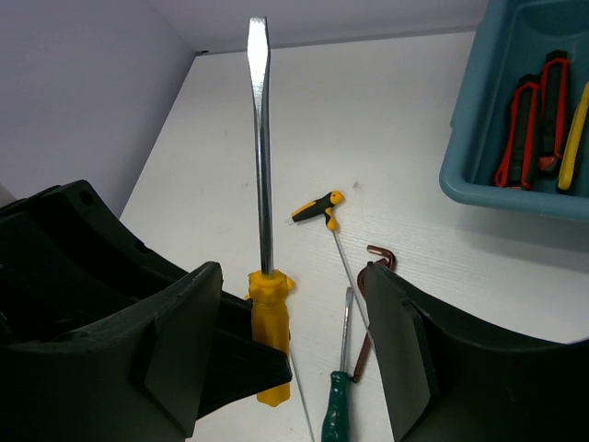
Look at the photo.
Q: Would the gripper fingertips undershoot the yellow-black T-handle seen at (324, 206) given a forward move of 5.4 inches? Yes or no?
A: yes
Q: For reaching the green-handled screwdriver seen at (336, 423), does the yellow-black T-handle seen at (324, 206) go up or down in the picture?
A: down
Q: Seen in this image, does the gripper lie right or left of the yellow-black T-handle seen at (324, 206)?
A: left
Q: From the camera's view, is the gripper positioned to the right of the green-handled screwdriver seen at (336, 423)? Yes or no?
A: no
